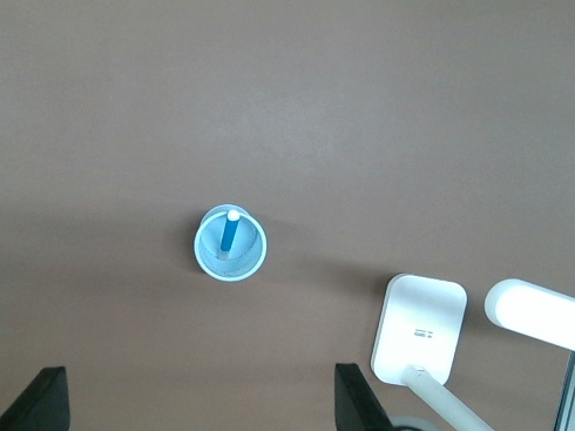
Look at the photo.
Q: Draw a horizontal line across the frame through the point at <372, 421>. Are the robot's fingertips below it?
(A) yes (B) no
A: (B)
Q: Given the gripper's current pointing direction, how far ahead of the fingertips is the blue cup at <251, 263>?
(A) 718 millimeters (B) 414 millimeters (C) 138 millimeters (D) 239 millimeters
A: (B)
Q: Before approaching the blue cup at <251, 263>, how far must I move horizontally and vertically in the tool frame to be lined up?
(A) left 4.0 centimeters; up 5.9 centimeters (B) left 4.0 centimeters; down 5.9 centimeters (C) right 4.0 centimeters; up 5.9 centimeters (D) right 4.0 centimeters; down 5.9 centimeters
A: (D)
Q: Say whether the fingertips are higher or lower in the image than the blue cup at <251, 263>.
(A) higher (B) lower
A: (B)
